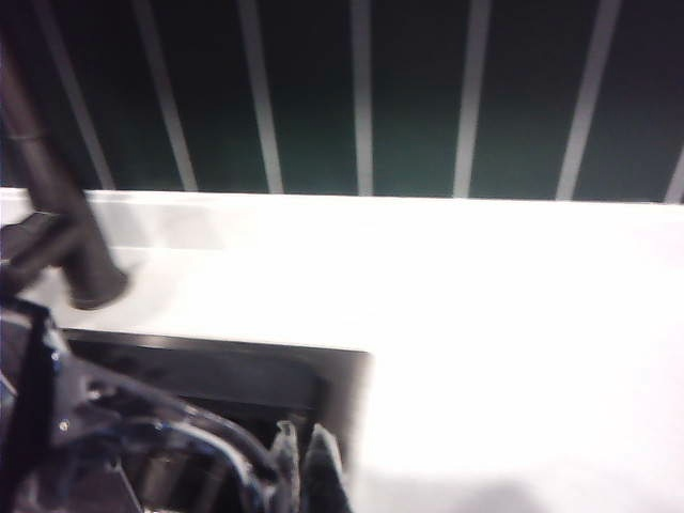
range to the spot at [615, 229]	369 mm
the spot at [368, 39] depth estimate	333 mm
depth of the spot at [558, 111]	339 mm
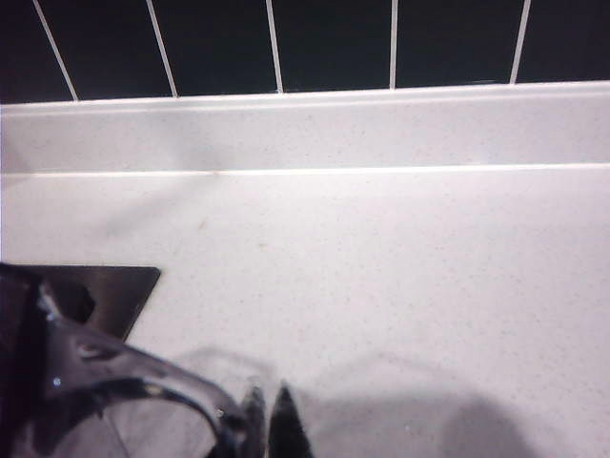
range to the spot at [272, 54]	291 mm
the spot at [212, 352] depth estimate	204 mm
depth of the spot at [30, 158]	347 mm
